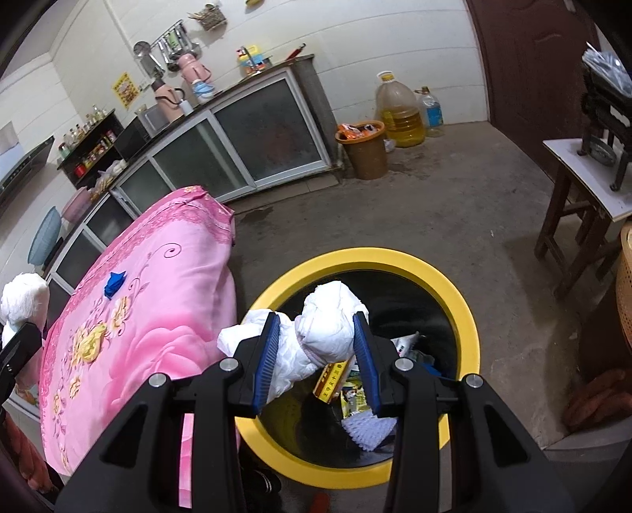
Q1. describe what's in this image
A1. A gripper holds a crumpled white wad over a yellow-rimmed black bin in a kitchen, with a pink-covered table on the left and cabinets along the wall.

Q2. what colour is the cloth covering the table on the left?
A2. Pink

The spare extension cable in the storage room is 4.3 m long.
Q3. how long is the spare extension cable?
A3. The spare extension cable is 4.3 m long.

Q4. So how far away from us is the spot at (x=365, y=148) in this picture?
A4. Approximately 44.4 inches

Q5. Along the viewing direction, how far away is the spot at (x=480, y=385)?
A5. Approximately 2.4 inches

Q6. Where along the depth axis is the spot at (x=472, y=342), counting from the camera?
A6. Approximately 6.9 inches

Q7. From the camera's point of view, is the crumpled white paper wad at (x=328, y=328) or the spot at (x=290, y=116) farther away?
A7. The spot at (x=290, y=116)

